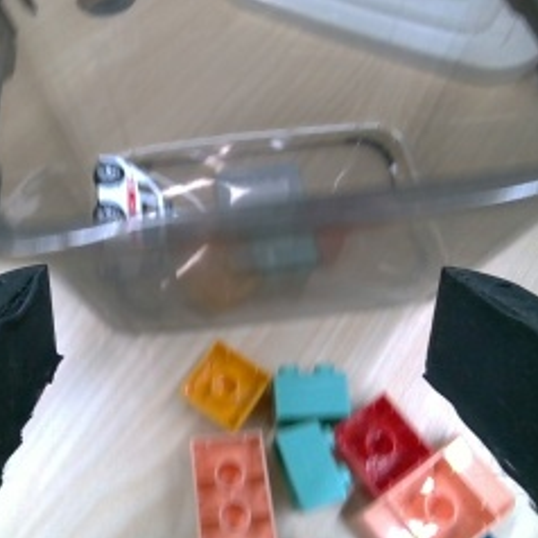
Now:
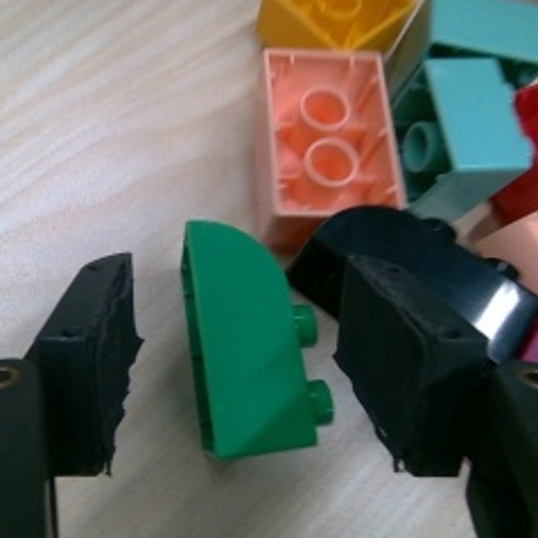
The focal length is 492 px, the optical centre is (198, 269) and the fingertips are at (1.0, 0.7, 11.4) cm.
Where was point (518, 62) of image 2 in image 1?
[330, 415]
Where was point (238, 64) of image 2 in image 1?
[175, 417]
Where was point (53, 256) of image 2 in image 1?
out of view
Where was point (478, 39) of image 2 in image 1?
[304, 407]
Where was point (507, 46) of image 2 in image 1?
[322, 406]
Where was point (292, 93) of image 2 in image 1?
[209, 464]
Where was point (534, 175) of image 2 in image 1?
[361, 482]
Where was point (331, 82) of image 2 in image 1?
[231, 452]
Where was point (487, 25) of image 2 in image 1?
[308, 395]
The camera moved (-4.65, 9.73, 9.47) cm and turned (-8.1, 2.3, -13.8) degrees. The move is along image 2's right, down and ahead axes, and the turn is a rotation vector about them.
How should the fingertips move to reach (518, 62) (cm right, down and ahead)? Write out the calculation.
Same point in image 1: (330, 415)
Lens distortion: small
Without the rotation = (330, 415) rotated by (8.1, -2.3, 13.8) degrees = (276, 365)
Disparity in y = 365 - 62 = 303 px
Pixels from centre = 365 - 269 = 96 px
Depth = (focal length × move down - pixels from centre × move ahead) / disparity = (492 × 9.73 - 96 × 9.47) / 303 = (4787.16 - 909.12) / 303 = 3878.04 / 303 = 12.8 cm
Right of the camera = (x - centre x) × depth / focal length = (518 - 198) × 12.8 / 492 = 8.3 cm
Down from the camera = (y - centre y) × depth / focal length = (62 - 269) × 12.8 / 492 = -5.4 cm
From the fingertips = (right, down, depth) - fingertips = (8.3, -5.4, 12.8) - (1.0, 0.7, 11.4) = (7.3, -6.1, 1.4) cm
If I closed now, would that point be between the fingertips? no
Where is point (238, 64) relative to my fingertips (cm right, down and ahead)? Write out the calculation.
Same point in image 1: (175, 417)
Lens distortion: small
Without the rotation = (175, 417) rotated by (8.1, -2.3, 13.8) degrees = (131, 333)
Disparity in y = 333 - 64 = 269 px
Pixels from centre = 333 - 269 = 64 px
Depth = (focal length × move down - pixels from centre × move ahead) / disparity = (492 × 9.73 - 64 × 9.47) / 269 = (4787.16 - 606.08) / 269 = 4181.08 / 269 = 15.5 cm
Right of the camera = (x - centre x) × depth / focal length = (238 - 198) × 15.5 / 492 = 1.3 cm
Down from the camera = (y - centre y) × depth / focal length = (64 - 269) × 15.5 / 492 = -6.5 cm
From the fingertips = (right, down, depth) - fingertips = (1.3, -6.5, 15.5) - (1.0, 0.7, 11.4) = (0.3, -7.2, 4.1) cm
If I closed now, would that point be between the fingertips? no
